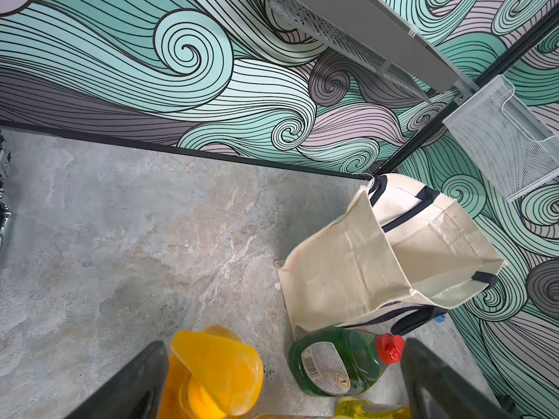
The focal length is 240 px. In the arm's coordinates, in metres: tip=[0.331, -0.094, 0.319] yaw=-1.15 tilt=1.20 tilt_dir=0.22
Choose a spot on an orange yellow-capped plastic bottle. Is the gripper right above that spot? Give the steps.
Orange yellow-capped plastic bottle: pixel (215, 376)
Where the gripper would land: (245, 364)
Error right in the picture: about -0.015 m
Error up in the picture: about -0.005 m
Picture right, in the arm's axes = (cos(yaw), sin(yaw)) = (cos(-1.15), sin(-1.15)) = (0.408, -0.913)
Picture up, in the arm's axes = (-sin(yaw), cos(yaw)) = (0.913, 0.408)
Move = error right * picture right + error up * picture up = -0.015 * (0.408, -0.913) + (-0.005) * (0.913, 0.408) = (-0.011, 0.012) m
New position = tip + move = (0.331, -0.094) + (-0.011, 0.012) = (0.320, -0.082) m
Length of the move = sqrt((-0.011)^2 + 0.012^2) = 0.016 m
Lined up (within 0.02 m)? 0.016 < 0.02, so yes
